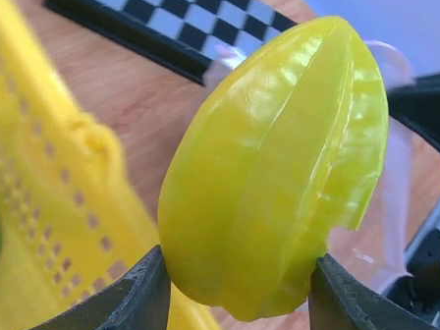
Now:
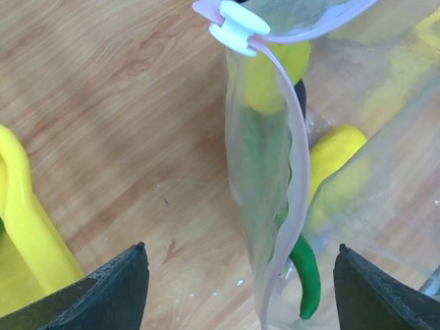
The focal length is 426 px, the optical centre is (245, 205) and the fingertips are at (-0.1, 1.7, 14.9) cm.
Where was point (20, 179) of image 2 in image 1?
[119, 165]
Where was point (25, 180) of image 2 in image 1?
[122, 166]
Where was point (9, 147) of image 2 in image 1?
[111, 141]
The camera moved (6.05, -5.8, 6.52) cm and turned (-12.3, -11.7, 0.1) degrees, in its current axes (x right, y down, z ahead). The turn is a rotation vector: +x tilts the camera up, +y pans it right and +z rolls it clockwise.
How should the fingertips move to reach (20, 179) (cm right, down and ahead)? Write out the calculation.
Same point in image 1: (119, 165)
Lens distortion: small
With the camera's turn undone = (119, 165) rotated by (12.3, 11.7, -0.1) degrees = (206, 73)
Parallax in x = 206 - 20 = 186 px
Pixels from centre = 206 - 245 = -39 px
Depth = (focal length * move right - pixels from centre * move ahead) / parallax = (426 * 6.05 - (-39) * 6.52) / 186 = (2577.3 - (-254.28)) / 186 = 2831.58 / 186 = 15.2 cm
Right of the camera = (x - centre x) * depth / focal length = (20 - 245) * 15.2 / 426 = -8.0 cm
Down from the camera = (y - centre y) * depth / focal length = (179 - 205) * 15.2 / 426 = -0.9 cm
Offset = (right, down, depth) - fingertips = (-8.0, -0.9, 15.2) - (-0.1, 1.7, 14.9) = (-7.9, -2.6, 0.3) cm
Between the fingers? no
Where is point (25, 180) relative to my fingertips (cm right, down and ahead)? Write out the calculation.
Same point in image 1: (122, 166)
Lens distortion: small
With the camera's turn undone = (122, 166) rotated by (12.3, 11.7, -0.1) degrees = (209, 74)
Parallax in x = 209 - 25 = 184 px
Pixels from centre = 209 - 245 = -36 px
Depth = (focal length * move right - pixels from centre * move ahead) / parallax = (426 * 6.05 - (-36) * 6.52) / 184 = (2577.3 - (-234.72)) / 184 = 2812.02 / 184 = 15.3 cm
Right of the camera = (x - centre x) * depth / focal length = (25 - 245) * 15.3 / 426 = -7.9 cm
Down from the camera = (y - centre y) * depth / focal length = (180 - 205) * 15.3 / 426 = -0.9 cm
Offset = (right, down, depth) - fingertips = (-7.9, -0.9, 15.3) - (-0.1, 1.7, 14.9) = (-7.8, -2.6, 0.4) cm
Between the fingers? no
